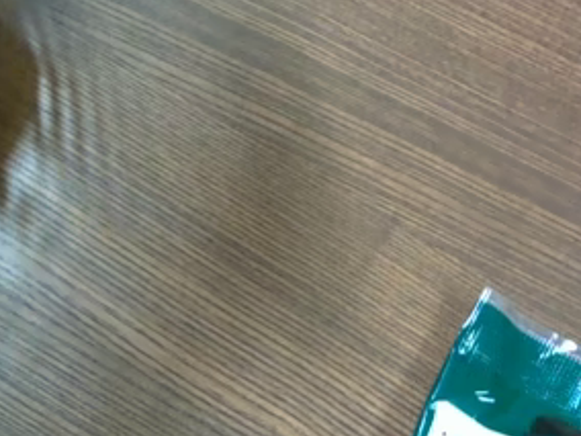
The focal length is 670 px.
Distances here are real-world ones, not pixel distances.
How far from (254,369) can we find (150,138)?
98mm

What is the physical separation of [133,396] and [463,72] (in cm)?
18.8

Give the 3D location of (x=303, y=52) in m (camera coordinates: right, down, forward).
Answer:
(0.004, -0.069, 0.282)

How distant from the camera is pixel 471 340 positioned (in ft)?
0.855

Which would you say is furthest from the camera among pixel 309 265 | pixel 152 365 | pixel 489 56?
pixel 489 56

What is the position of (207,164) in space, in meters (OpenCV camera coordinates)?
(-0.034, -0.021, 0.262)

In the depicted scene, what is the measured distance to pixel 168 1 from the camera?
277 mm

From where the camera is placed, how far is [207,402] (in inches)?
9.44

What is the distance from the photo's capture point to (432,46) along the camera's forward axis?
294mm

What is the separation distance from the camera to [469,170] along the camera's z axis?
0.283 m

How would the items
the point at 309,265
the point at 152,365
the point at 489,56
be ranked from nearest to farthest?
the point at 152,365
the point at 309,265
the point at 489,56

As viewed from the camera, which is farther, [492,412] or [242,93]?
[242,93]

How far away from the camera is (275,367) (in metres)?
0.248

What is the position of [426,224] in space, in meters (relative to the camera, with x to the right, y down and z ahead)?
(0.052, 0.002, 0.273)

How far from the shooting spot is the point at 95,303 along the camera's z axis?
24.0cm

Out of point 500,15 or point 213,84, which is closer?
point 213,84

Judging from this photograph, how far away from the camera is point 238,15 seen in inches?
11.07

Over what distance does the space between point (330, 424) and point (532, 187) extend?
12.6 cm

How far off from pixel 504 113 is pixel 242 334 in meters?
0.143

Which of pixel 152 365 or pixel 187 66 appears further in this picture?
pixel 187 66

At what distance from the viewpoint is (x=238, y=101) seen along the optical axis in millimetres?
272

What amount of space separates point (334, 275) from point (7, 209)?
128 mm

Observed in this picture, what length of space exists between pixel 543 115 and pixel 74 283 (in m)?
0.203
